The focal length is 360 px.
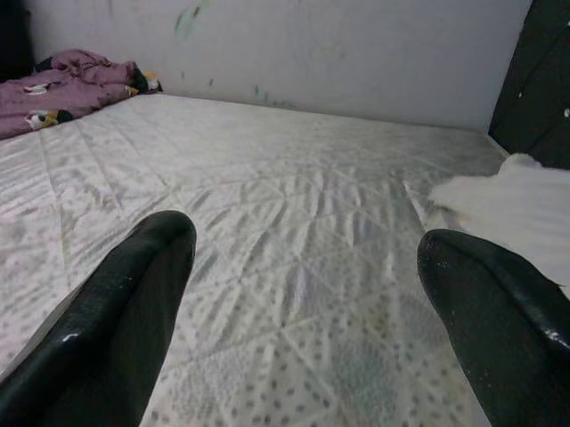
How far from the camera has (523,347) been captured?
63 millimetres

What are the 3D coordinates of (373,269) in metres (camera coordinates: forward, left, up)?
(0.540, -0.129, -0.084)

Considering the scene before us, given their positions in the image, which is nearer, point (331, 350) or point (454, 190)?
point (331, 350)

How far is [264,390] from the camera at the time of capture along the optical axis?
351mm

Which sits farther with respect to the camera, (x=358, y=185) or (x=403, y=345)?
(x=358, y=185)

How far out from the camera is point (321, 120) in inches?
50.62

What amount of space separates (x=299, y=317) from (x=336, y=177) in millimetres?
460

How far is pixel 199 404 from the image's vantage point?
33.2cm

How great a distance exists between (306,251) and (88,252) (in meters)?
0.318

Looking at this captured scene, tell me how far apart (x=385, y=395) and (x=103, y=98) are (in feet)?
4.186

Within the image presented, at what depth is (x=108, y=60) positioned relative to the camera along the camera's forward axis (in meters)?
1.479

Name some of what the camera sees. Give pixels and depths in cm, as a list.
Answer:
- mattress [294, 205]: 70.0 cm

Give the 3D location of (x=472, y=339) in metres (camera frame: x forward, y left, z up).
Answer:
(0.078, -0.040, -0.028)

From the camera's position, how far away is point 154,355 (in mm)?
76

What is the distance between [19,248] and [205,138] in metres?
0.583

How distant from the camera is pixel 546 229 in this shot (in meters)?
0.369

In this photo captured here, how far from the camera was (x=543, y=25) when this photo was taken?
0.978 metres

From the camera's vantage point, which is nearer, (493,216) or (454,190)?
(493,216)
